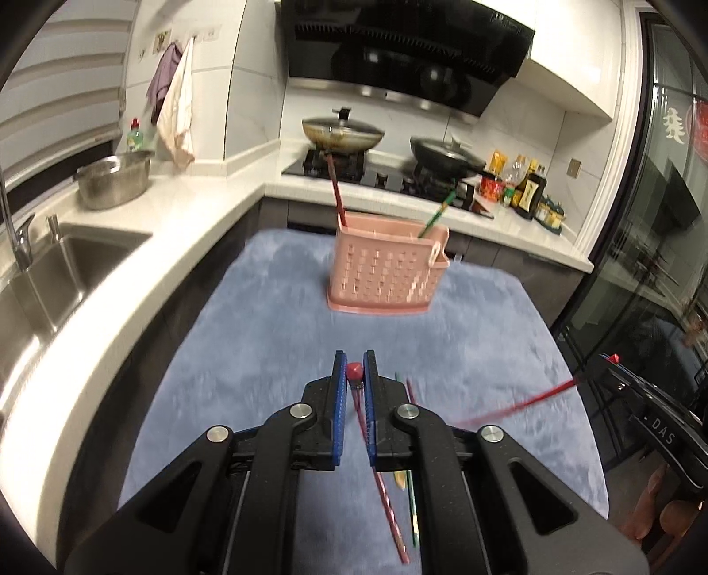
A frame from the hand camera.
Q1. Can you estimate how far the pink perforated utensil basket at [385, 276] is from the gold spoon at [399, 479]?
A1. Approx. 11.3 inches

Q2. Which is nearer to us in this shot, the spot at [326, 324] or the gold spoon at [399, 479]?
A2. The gold spoon at [399, 479]

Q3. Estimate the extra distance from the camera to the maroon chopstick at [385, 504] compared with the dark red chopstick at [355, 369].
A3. Approx. 4.0 inches

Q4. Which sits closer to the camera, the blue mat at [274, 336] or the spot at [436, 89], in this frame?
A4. The blue mat at [274, 336]

